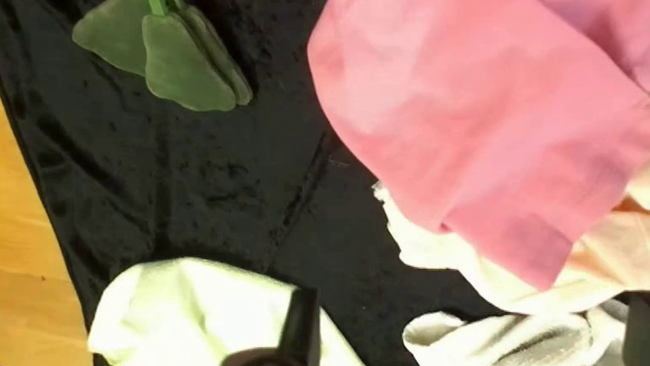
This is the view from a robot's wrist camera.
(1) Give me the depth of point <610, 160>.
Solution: 29.7 centimeters.
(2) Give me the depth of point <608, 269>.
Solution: 35.0 centimeters.
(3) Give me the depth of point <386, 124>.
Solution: 33.9 centimeters.
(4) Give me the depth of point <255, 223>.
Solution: 50.6 centimeters.
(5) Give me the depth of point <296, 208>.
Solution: 48.6 centimeters.
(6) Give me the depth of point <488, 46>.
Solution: 29.6 centimeters.
